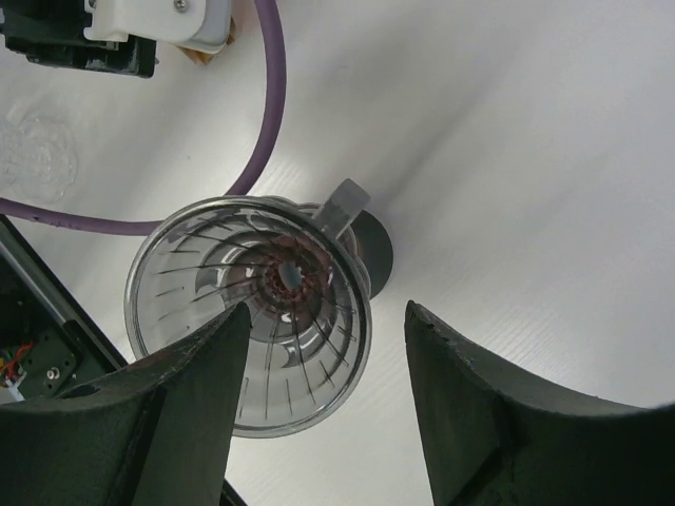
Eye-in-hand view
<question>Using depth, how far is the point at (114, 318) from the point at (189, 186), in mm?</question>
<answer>175 millimeters</answer>
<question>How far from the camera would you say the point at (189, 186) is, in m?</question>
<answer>0.416 meters</answer>
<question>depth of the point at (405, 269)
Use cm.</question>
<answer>35.7 centimeters</answer>
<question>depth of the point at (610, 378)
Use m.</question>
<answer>0.315 meters</answer>
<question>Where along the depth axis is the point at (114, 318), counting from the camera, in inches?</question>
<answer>17.9 inches</answer>
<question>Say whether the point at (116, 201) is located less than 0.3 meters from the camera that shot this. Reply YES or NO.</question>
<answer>NO</answer>
